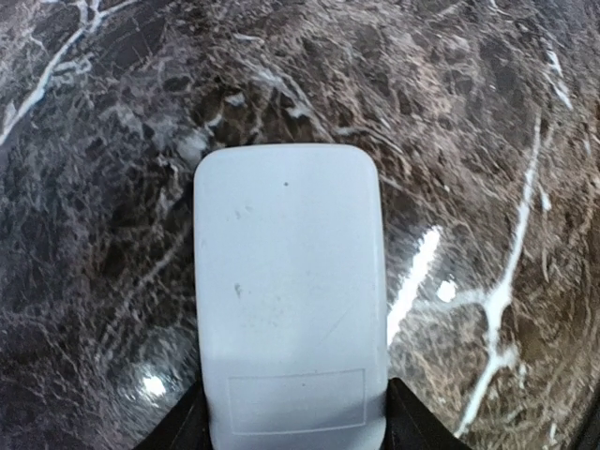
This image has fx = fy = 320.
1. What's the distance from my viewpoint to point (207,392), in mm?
It's roughly 80 mm from the lens.
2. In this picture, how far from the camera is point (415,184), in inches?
The depth is 4.5 in.
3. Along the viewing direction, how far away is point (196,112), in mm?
Roughly 109 mm.
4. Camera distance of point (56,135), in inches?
Around 4.0 in.
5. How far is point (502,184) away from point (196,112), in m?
roughly 0.128 m
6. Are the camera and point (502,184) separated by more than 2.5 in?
Yes
